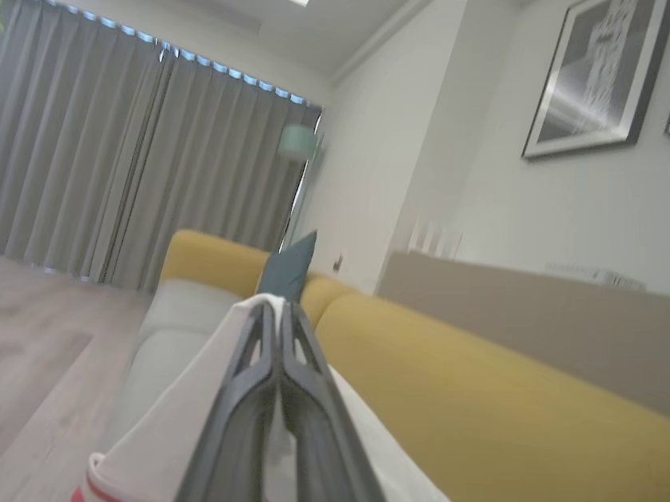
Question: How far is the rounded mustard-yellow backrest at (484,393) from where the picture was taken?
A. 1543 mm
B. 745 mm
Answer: B

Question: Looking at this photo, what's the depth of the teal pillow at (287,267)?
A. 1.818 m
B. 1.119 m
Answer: A

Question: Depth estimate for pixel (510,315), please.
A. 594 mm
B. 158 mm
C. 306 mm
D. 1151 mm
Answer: D

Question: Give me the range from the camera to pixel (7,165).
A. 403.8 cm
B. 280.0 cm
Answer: B

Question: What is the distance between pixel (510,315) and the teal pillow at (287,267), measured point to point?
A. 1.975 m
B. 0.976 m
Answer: B

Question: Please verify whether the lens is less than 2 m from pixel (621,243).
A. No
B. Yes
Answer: B

